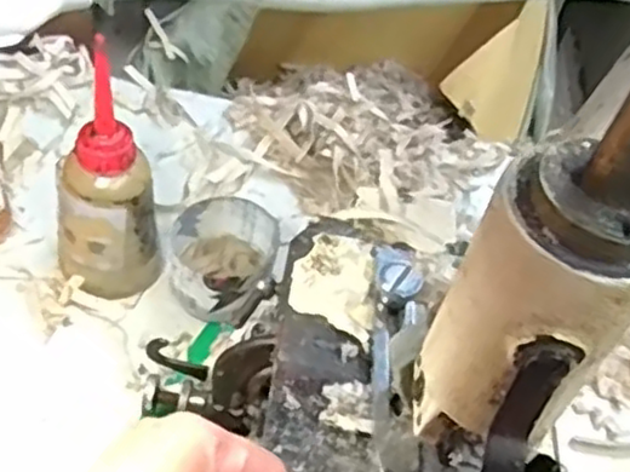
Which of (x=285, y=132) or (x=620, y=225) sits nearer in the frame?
(x=620, y=225)

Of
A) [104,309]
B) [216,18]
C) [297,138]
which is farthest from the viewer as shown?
[216,18]

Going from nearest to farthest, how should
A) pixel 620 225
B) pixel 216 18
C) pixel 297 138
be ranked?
pixel 620 225, pixel 297 138, pixel 216 18

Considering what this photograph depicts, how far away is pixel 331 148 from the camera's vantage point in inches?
23.95

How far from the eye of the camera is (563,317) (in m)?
0.216

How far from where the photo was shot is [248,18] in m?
0.985

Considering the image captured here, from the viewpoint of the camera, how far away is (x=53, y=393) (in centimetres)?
48.6

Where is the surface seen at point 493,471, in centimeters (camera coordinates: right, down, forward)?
(5.4, 7.1, 24.7)

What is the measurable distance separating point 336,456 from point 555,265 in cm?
16.6

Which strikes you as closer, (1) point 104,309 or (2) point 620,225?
(2) point 620,225

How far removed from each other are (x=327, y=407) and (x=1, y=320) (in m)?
0.256

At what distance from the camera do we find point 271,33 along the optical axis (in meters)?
1.256

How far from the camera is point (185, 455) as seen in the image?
274 mm

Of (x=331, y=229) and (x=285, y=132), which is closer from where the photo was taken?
(x=331, y=229)

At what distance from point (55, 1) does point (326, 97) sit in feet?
1.426

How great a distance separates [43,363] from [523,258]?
36.7 cm

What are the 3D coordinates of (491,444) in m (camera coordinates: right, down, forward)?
(0.053, 0.063, 0.247)

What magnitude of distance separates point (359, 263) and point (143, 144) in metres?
0.278

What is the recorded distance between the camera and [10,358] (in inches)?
19.55

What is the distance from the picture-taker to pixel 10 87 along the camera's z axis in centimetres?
62.1

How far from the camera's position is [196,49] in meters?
0.941

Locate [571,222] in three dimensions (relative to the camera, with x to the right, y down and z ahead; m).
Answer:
(0.063, -0.003, 0.204)
